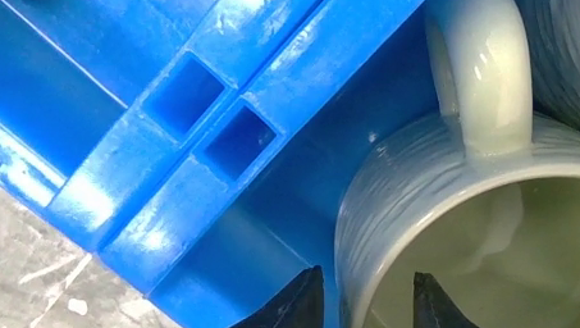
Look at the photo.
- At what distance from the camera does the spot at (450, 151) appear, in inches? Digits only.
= 5.2
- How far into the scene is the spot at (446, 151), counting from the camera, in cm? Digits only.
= 13.5
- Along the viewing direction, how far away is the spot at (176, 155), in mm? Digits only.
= 94
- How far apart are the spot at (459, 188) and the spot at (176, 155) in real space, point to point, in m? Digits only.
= 0.056
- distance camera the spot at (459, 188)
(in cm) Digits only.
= 11.2
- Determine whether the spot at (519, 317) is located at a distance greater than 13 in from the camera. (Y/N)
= N.
